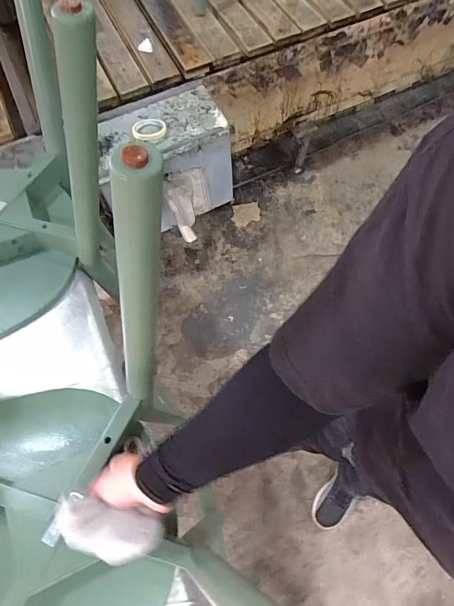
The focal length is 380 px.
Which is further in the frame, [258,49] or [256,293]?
[256,293]

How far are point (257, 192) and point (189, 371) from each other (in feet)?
2.742

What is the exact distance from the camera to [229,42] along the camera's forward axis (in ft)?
3.866

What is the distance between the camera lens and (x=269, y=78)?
4.144ft

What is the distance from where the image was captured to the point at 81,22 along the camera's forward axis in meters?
0.360

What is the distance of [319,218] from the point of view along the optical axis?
5.274ft

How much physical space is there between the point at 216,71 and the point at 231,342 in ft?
2.895

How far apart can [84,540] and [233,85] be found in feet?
4.150

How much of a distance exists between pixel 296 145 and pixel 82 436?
1422 mm

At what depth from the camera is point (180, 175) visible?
3.789ft

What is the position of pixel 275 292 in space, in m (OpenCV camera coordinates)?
(0.187, -0.042, 1.469)

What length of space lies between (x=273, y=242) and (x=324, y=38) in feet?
2.315

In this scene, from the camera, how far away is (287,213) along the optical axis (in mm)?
1637

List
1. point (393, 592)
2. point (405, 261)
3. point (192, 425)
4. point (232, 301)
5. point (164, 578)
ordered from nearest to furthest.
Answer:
point (405, 261), point (192, 425), point (164, 578), point (393, 592), point (232, 301)

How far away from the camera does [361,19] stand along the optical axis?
4.192 feet

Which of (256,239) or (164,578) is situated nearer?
(164,578)

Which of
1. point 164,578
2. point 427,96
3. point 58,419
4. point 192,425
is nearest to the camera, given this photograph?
point 192,425

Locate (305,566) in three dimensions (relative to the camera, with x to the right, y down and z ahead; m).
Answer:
(0.229, 0.771, 1.122)

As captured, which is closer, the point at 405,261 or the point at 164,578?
the point at 405,261

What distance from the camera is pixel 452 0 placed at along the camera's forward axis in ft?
4.493

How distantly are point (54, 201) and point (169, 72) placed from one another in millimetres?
604

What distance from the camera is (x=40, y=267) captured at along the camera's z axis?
29.24 inches

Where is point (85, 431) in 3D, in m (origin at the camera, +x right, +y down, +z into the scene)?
(-0.226, 0.205, 0.613)
